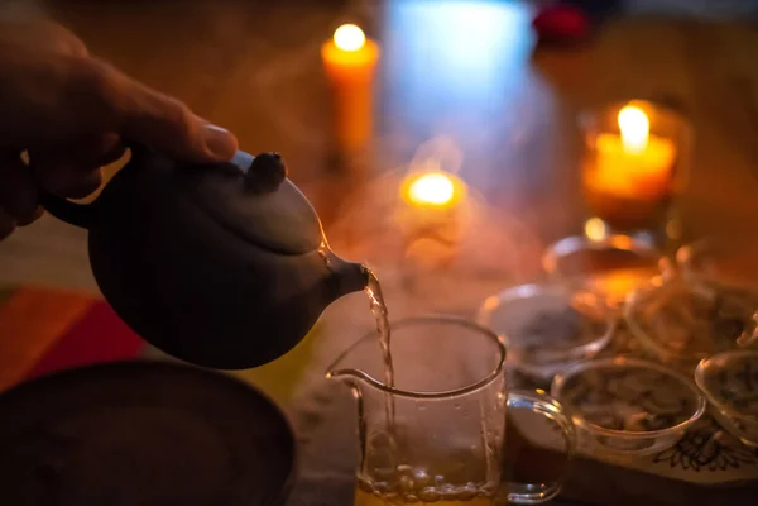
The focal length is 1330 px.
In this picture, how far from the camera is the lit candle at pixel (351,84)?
962 mm.
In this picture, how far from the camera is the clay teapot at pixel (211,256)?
530 mm.
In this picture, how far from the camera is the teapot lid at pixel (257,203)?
535 mm.
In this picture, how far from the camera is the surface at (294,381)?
700 mm.
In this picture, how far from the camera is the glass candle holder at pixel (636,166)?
852 mm.
